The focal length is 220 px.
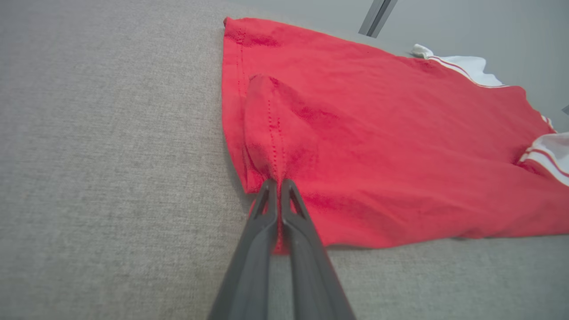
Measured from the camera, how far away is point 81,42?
0.166 m

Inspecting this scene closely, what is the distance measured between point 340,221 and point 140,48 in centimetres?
20.6

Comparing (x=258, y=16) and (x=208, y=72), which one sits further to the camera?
(x=258, y=16)

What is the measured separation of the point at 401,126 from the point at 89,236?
0.742 ft

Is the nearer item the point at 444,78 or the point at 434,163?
the point at 434,163

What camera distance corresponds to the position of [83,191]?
4.17 inches

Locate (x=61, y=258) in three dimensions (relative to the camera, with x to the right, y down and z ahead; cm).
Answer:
(-9.8, 3.9, 9.1)

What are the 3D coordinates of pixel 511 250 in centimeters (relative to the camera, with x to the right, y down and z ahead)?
(17.0, 6.0, 15.5)

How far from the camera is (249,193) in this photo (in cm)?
12.0

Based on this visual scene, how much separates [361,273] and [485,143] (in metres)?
0.205

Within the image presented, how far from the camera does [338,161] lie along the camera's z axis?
0.152 m

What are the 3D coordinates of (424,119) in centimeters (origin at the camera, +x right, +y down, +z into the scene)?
(13.5, -4.9, 20.9)

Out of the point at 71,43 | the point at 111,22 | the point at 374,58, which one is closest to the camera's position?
the point at 71,43

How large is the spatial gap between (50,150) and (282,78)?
16.2cm

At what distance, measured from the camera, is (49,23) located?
0.571ft

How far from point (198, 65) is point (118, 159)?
4.00 inches

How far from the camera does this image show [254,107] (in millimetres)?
128

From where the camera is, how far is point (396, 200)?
13.6 cm

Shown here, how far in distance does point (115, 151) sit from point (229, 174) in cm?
6.5

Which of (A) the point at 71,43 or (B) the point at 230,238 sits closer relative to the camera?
(B) the point at 230,238

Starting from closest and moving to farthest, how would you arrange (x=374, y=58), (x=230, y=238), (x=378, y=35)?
(x=230, y=238)
(x=374, y=58)
(x=378, y=35)

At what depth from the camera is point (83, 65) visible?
152 mm

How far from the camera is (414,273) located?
0.127 meters
